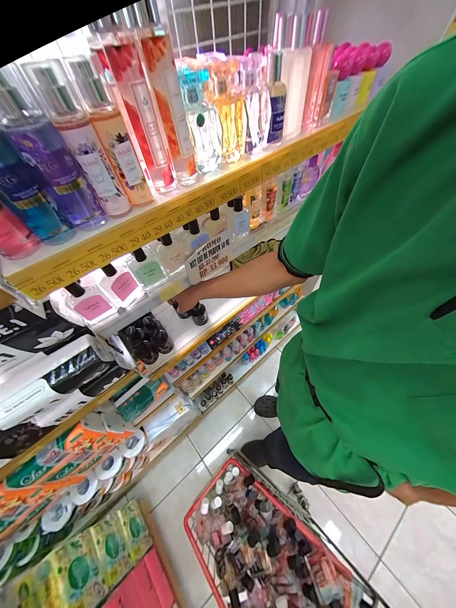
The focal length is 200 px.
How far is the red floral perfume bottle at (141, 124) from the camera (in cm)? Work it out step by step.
Opposite edges: (117, 44), (172, 191)
Physical span ≈ 21.6 cm
Span in pixels = √((172 − 117)² + (191 − 44)²) = 157 px
Depth = focal length × physical span / span in pixels = 200 × 21.6 / 157 = 27.5 cm
